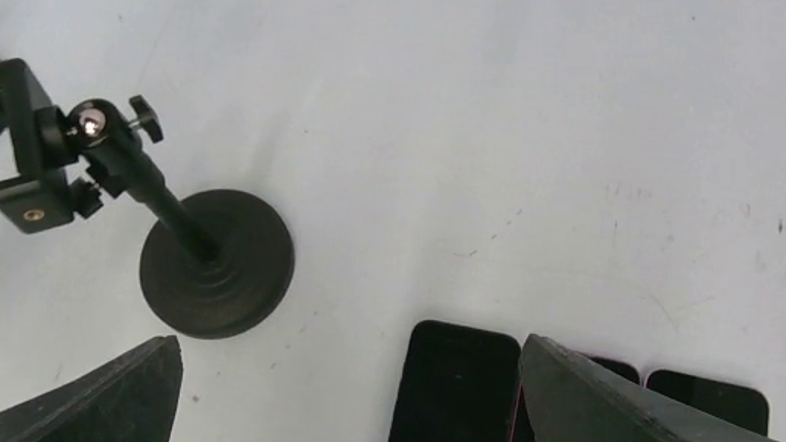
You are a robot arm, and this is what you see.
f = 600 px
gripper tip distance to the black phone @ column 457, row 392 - 0.242 m.
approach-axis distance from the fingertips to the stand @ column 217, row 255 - 0.194 m.
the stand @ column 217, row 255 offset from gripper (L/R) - Left 0.094 m.
